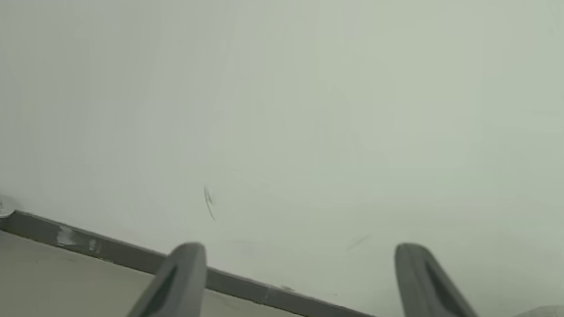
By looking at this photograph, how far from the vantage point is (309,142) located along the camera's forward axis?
757 millimetres

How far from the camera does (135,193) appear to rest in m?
0.790

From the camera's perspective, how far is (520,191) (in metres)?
0.792

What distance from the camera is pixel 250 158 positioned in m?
0.768

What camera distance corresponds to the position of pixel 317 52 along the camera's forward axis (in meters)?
0.699

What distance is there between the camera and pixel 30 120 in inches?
28.87

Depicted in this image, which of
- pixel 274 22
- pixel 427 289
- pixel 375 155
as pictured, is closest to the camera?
pixel 427 289

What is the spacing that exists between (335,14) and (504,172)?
1.242ft

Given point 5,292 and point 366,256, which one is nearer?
point 5,292

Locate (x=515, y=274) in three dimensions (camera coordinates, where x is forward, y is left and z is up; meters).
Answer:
(0.871, -0.449, -0.221)

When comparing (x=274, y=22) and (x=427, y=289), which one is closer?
(x=427, y=289)

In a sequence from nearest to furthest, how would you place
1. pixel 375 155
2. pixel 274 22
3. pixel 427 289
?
pixel 427 289, pixel 274 22, pixel 375 155

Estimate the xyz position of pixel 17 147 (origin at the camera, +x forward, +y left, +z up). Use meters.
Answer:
(0.751, 0.400, 0.015)

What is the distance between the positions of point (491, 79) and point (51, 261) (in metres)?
0.749

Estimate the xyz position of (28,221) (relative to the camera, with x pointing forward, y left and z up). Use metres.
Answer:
(0.798, 0.416, -0.104)

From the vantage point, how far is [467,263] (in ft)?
2.813

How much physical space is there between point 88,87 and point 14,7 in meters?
0.132

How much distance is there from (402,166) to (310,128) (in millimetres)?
163

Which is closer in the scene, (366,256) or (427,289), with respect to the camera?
(427,289)

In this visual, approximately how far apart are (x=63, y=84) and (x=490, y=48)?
611 mm

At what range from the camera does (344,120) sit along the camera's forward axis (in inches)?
29.19

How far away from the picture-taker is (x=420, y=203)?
0.803 m

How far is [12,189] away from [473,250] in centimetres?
79.1
